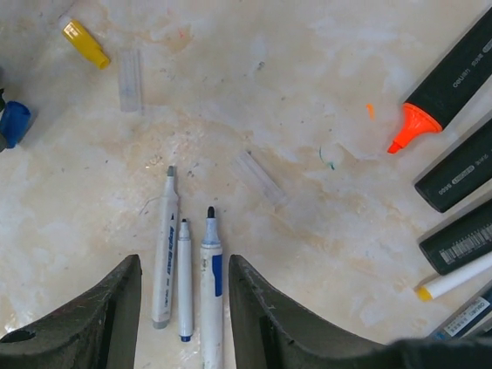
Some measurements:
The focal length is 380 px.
**How far from the camera would you say the blue cap at pixel (17, 113) is?**
It's about 0.255 meters away.

**What's the approach-axis offset to the yellow cap at pixel (76, 34) from the fingertips?**
Estimated 0.169 meters.

**Measure the gap from the fingertips to the white pen at pixel (168, 222).**
Around 0.105 meters to the white pen at pixel (168, 222).

**What's the sideways correction so the jaws line up with the blue cap at pixel (17, 113)?**
Estimate: 0.117 meters left.

**Would lining up on the yellow cap at pixel (76, 34) mean heading right? (Y/N)**
N

